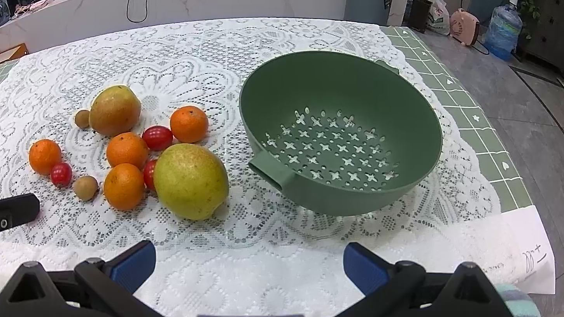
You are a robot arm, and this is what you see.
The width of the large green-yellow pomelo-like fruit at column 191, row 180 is 7 centimetres.
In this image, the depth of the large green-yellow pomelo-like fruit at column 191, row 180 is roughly 24 centimetres.
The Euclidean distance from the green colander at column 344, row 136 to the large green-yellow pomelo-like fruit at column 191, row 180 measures 20 centimetres.
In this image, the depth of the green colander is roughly 34 centimetres.
